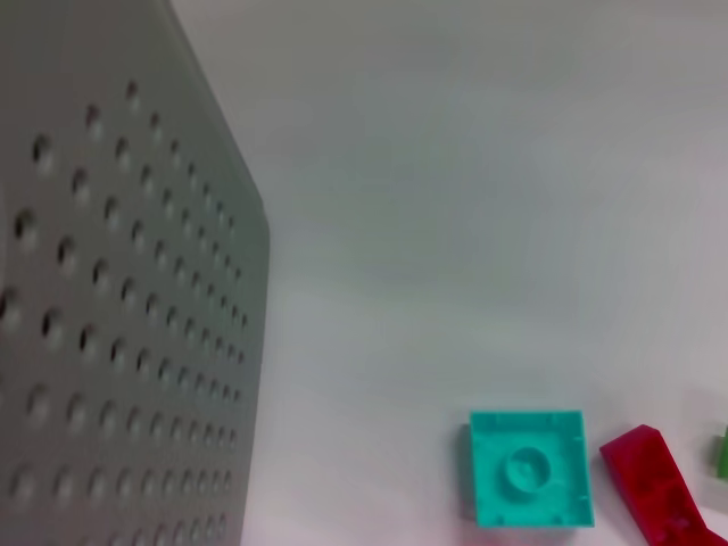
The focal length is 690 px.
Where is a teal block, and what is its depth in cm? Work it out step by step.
Pixel: (531, 469)
Edges: (472, 469), (587, 469)
Span in pixels = 587 - 472 = 115 px
Real span ≈ 3.1 cm
Distance = focal length × real span / span in pixels = 690 × 3.1 / 115 = 18.6 cm
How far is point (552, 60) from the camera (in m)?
0.237
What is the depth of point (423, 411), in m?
0.211
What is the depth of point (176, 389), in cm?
13.9
